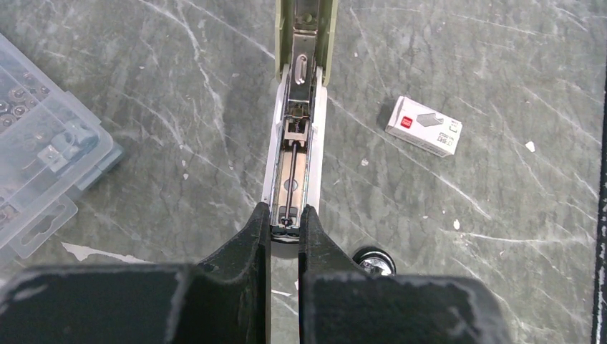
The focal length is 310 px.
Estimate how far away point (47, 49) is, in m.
0.24
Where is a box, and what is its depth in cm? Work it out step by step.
Position in the image: (420, 125)
Opposite edges: (392, 113), (457, 142)
Apparent size = √((457 - 392)² + (142 - 113)²) = 71 px
True size ≈ 5.9 cm
Depth = focal length × true size / apparent size = 310 × 5.9 / 71 = 25.8 cm
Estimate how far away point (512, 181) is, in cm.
27.5
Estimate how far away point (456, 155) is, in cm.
27.3
